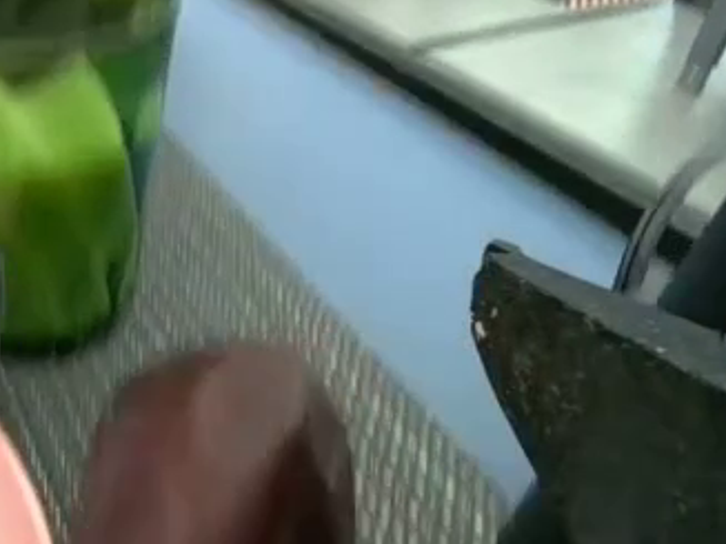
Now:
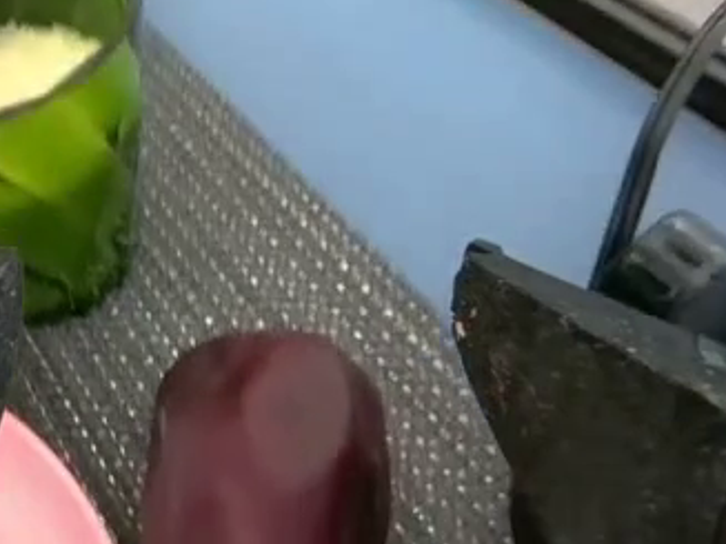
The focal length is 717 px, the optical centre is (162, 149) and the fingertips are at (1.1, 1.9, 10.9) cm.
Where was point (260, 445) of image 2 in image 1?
[203, 427]
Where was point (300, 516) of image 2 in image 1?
[238, 504]
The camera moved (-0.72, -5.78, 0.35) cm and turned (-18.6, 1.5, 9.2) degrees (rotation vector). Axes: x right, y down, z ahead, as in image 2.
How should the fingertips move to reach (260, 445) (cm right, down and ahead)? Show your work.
In image 1: (203, 427)
Lens distortion: small
With the camera's turn undone = (203, 427) rotated by (18.6, -1.5, -9.2) degrees = (205, 174)
Shift in y = 174 - 445 = -271 px
Pixels from centre = 174 - 149 = 25 px
Depth = (focal length × move down - pixels from centre × move ahead) / shift = (717 × (-5.78) - 25 × 0.35) / (-271) = (-4144.26 - 8.75) / (-271) = -4153.01 / (-271) = 15.3 cm
Right of the camera = (x - centre x) × depth / focal length = (260 - 162) × 15.3 / 717 = 2.1 cm
Down from the camera = (y - centre y) × depth / focal length = (445 - 149) × 15.3 / 717 = 6.3 cm
From the fingertips = (right, down, depth) - fingertips = (2.1, 6.3, 15.3) - (1.1, 1.9, 10.9) = (1.0, 4.4, 4.4) cm
Is that point where the fingertips would close? no
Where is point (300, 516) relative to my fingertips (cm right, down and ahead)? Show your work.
In image 1: (238, 504)
Lens distortion: small
With the camera's turn undone = (238, 504) rotated by (18.6, -1.5, -9.2) degrees = (246, 234)
Shift in y = 234 - 516 = -282 px
Pixels from centre = 234 - 149 = 85 px
Depth = (focal length × move down - pixels from centre × move ahead) / shift = (717 × (-5.78) - 85 × 0.35) / (-282) = (-4144.26 - 29.75) / (-282) = -4174.01 / (-282) = 14.8 cm
Right of the camera = (x - centre x) × depth / focal length = (300 - 162) × 14.8 / 717 = 2.8 cm
Down from the camera = (y - centre y) × depth / focal length = (516 - 149) × 14.8 / 717 = 7.6 cm
From the fingertips = (right, down, depth) - fingertips = (2.8, 7.6, 14.8) - (1.1, 1.9, 10.9) = (1.7, 5.7, 3.9) cm
Is that point where the fingertips would close? no
